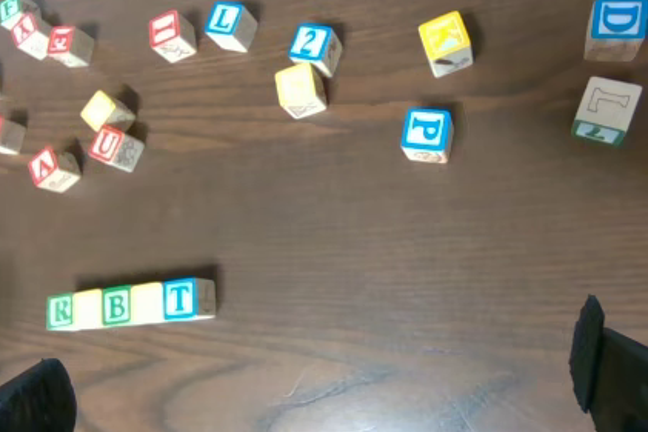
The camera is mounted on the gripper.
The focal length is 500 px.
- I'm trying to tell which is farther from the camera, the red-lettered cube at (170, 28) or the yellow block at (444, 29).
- The red-lettered cube
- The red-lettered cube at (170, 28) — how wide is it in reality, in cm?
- Around 4.1 cm
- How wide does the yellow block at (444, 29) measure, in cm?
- Around 2.9 cm
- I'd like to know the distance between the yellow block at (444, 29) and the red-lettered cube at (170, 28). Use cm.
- Around 24.1 cm
